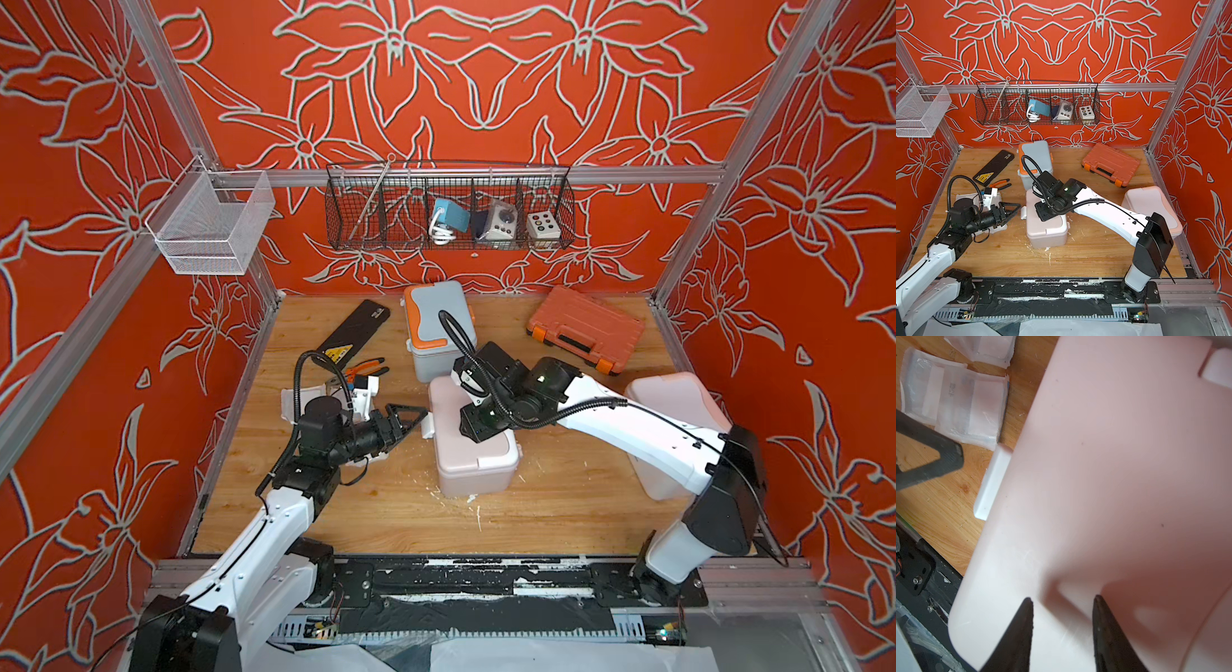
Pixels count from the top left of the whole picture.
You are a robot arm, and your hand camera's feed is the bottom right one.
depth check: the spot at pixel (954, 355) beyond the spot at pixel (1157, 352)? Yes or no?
yes
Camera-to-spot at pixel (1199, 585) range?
approximately 8.6 cm
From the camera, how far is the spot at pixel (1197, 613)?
approximately 8.7 cm
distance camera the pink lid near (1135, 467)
approximately 9.1 cm
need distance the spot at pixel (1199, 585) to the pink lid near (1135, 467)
approximately 5.8 cm
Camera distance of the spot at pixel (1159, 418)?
approximately 8.7 cm
